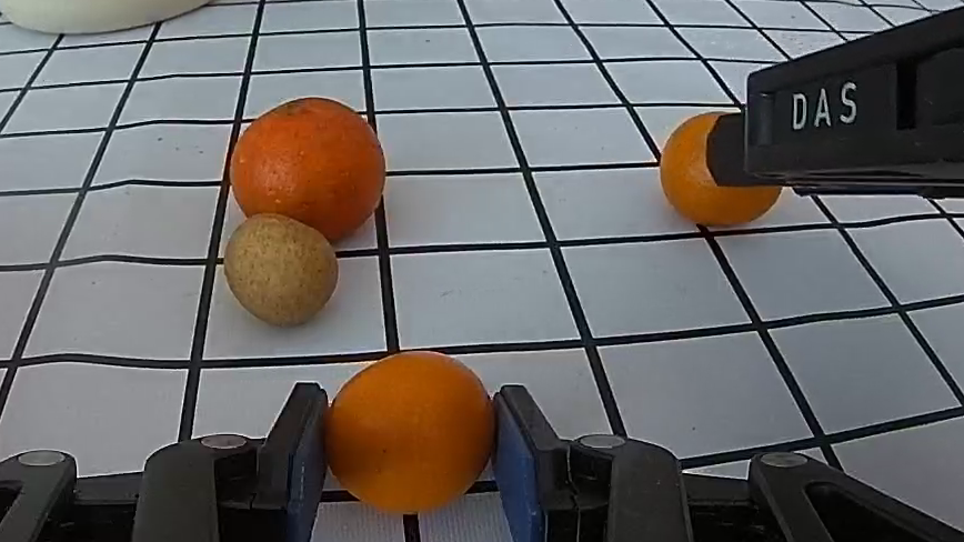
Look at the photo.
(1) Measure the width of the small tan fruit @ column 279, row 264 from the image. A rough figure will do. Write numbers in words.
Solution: Three centimetres.
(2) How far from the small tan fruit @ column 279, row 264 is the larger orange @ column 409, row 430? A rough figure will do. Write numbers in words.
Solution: Seven centimetres.
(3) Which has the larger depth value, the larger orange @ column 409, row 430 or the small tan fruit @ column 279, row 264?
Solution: The small tan fruit.
